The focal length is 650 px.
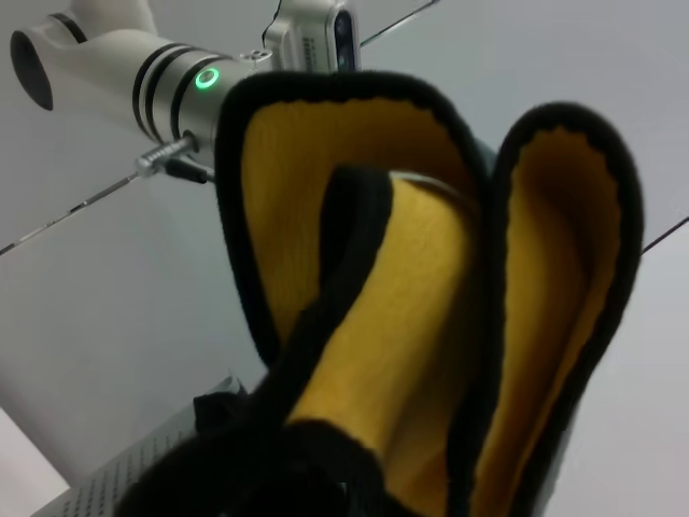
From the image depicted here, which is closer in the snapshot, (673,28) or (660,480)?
(660,480)

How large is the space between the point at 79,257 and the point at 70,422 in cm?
16.1

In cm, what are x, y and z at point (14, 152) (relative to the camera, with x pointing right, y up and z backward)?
(-28.4, 9.1, -55.5)

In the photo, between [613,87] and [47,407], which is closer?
[47,407]

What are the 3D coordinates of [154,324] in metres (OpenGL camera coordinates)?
(-0.193, -0.063, -0.641)

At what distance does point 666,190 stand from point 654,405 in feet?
1.064

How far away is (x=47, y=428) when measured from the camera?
0.623m

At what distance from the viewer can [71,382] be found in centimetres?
62.3

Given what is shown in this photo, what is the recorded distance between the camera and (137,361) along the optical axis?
2.105ft

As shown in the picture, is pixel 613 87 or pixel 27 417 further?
pixel 613 87

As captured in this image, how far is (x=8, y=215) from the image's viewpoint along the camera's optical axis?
0.569m

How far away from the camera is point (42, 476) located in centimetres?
57.8

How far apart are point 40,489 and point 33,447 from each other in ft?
0.165

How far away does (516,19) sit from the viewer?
702 mm

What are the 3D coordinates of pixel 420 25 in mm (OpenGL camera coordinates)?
(70, 241, -672)

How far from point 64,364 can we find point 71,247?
0.367 feet

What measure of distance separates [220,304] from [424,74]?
319mm

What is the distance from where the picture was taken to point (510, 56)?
0.714 metres

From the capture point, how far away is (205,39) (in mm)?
594

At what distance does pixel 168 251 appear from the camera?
2.073 ft

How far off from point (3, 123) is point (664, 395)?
646 mm
